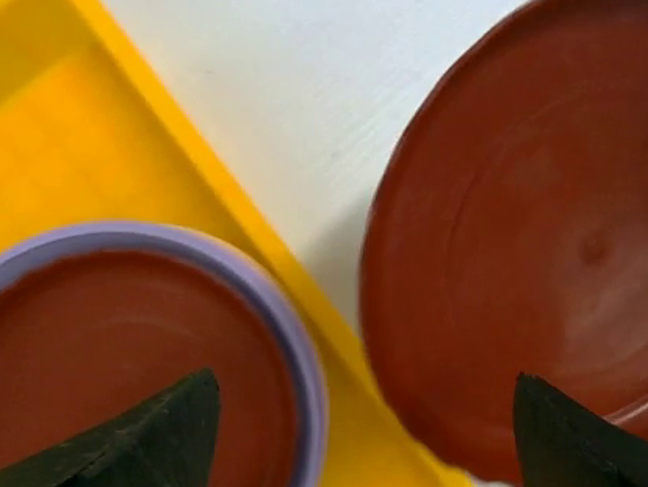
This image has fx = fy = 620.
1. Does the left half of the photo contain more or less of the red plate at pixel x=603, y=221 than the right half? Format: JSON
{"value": "less"}
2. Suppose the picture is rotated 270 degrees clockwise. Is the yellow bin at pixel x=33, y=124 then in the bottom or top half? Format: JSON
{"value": "bottom"}
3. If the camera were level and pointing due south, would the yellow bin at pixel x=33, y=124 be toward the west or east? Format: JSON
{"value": "east"}
